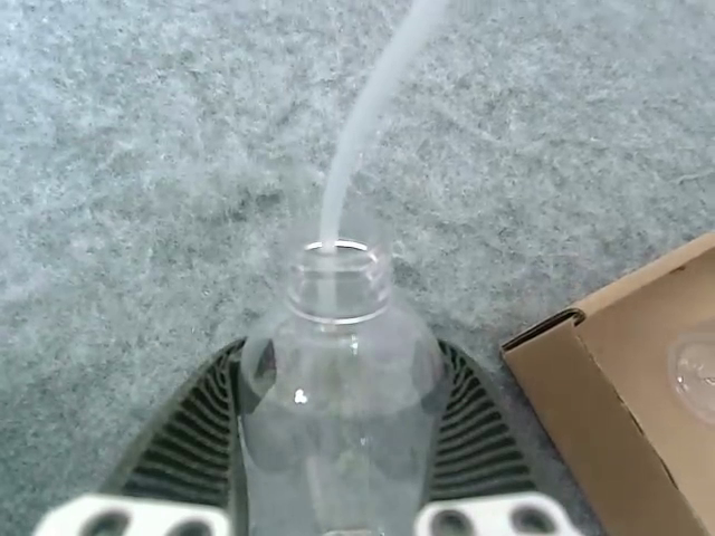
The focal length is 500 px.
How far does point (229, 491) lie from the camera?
0.285ft

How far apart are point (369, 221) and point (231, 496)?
0.439 ft

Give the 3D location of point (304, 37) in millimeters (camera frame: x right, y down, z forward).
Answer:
(-29, -109, 237)

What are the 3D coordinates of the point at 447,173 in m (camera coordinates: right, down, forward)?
(0.035, -0.042, 0.221)

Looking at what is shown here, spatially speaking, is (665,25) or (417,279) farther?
(665,25)

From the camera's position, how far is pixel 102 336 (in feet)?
0.559

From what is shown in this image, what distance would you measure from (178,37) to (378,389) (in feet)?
0.609

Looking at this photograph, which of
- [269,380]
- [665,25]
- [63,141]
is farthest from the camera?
[665,25]

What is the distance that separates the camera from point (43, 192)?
18.6 cm

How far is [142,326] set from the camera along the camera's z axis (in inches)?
6.84

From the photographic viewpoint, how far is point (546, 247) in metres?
0.215

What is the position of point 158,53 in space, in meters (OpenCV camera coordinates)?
(-0.090, -0.094, 0.219)

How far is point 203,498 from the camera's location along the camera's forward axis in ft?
0.276

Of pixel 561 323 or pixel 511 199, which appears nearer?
pixel 561 323

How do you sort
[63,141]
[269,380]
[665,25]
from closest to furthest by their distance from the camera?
[269,380], [63,141], [665,25]

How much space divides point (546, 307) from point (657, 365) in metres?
0.050

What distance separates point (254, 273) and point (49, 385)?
0.074m

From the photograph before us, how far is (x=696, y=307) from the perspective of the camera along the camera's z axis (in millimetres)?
216

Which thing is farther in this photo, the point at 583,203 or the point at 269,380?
the point at 583,203

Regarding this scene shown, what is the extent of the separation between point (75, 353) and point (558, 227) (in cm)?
19.2

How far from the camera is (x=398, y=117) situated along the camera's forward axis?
0.746 ft

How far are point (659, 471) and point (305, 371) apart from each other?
0.343ft

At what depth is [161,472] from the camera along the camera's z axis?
8.6 cm
